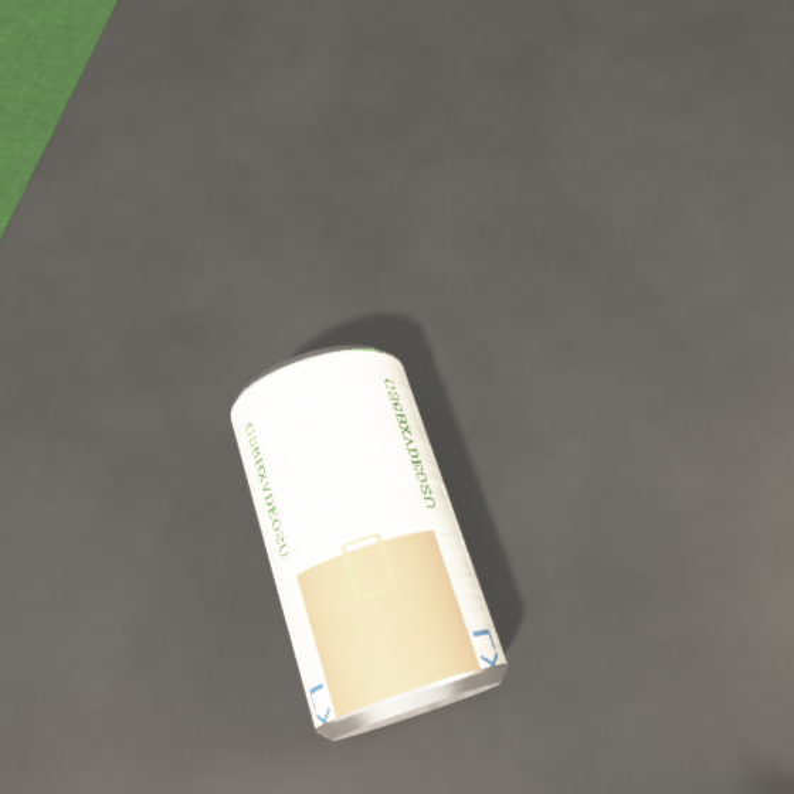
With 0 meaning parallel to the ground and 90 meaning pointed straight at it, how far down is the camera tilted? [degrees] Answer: 69°
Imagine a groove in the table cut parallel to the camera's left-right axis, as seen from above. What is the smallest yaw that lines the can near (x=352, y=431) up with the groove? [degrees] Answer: 72°
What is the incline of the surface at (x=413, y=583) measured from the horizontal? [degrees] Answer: 18°
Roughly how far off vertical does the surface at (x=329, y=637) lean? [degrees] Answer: 55°
